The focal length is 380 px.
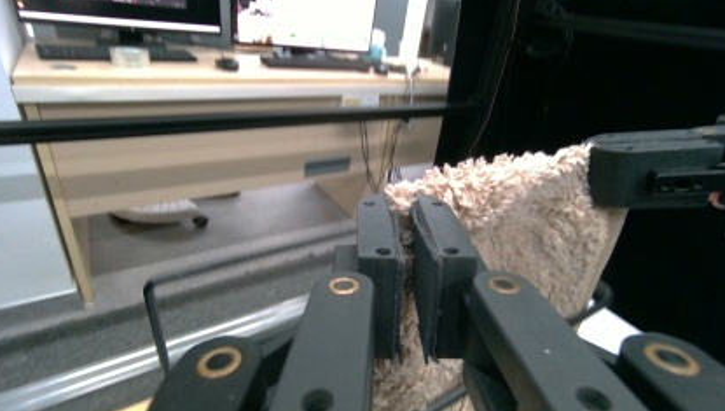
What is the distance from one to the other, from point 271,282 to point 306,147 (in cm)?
53.8

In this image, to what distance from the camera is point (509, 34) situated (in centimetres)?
126.0

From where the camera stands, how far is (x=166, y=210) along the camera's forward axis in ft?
5.27

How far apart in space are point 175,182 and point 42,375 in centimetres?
63.8

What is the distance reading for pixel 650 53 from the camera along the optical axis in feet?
3.53

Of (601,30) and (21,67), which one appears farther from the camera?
(601,30)

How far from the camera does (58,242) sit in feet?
3.63

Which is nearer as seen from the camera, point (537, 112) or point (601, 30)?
point (601, 30)

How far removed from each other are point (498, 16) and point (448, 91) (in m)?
0.29

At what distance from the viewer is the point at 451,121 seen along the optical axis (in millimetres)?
1444

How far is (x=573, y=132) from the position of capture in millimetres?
1330

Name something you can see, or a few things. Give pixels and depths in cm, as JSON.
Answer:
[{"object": "towel", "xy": [521, 215], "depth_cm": 14.6}, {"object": "wooden desk", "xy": [207, 142], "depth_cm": 125.5}]

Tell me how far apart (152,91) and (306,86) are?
48.0 centimetres

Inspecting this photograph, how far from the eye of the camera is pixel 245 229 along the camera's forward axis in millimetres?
1744

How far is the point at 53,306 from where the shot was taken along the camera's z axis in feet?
3.88

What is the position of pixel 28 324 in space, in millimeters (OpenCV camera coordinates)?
(-1028, 366, 1154)

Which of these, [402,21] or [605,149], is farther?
[402,21]

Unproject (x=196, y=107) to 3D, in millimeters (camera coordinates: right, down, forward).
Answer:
(-504, -297, 1144)
